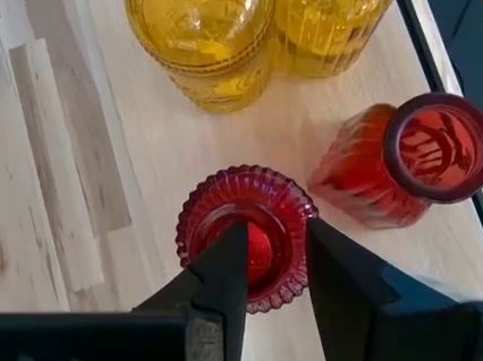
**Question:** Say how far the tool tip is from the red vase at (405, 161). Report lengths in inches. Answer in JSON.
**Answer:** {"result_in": 2.2}

